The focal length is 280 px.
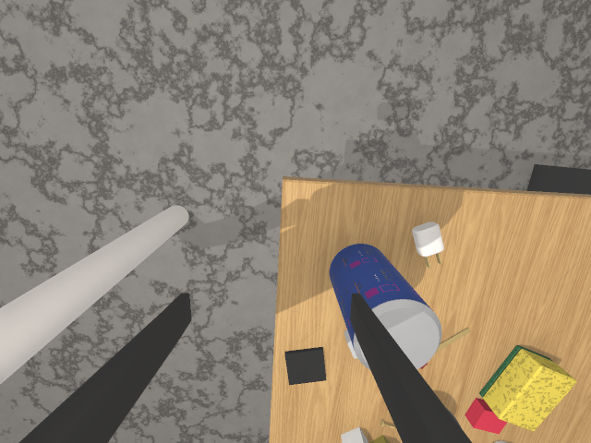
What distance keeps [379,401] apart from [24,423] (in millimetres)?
1934

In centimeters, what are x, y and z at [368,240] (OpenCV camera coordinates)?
(8.1, 2.1, 31.4)

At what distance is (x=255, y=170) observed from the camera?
3.656 ft

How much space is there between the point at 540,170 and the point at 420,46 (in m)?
0.682

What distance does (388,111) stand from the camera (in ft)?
3.527

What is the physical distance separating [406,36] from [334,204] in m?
1.016

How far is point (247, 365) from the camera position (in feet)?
4.490

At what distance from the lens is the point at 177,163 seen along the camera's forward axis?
3.593 ft

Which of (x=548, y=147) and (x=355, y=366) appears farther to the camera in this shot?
(x=548, y=147)

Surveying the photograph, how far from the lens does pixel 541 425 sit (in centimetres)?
40.4

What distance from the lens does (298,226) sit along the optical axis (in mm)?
306

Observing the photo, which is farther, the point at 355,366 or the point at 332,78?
the point at 332,78

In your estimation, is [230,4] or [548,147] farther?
[548,147]

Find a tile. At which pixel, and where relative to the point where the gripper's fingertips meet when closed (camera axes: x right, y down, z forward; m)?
(306, 365), offset (0.026, 0.132, 0.196)

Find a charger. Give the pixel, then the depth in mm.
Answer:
[428,241], 298 mm

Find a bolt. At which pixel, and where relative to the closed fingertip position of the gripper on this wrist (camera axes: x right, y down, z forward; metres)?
(387, 425), offset (0.138, 0.228, 0.229)

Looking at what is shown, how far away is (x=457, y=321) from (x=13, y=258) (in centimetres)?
159.2

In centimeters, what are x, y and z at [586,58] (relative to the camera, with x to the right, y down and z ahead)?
(108.0, -60.4, 105.4)

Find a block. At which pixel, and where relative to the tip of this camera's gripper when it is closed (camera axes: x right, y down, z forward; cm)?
(484, 417), offset (25.9, 20.8, 21.4)

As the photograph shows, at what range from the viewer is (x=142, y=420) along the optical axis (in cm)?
143.3

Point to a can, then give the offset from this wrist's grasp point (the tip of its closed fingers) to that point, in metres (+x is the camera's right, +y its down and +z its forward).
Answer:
[385,302], offset (0.077, 0.010, 0.047)

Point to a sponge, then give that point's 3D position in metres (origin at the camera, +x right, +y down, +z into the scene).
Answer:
[526, 388], at (0.271, 0.195, 0.333)

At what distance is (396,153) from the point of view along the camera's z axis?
1.120 m
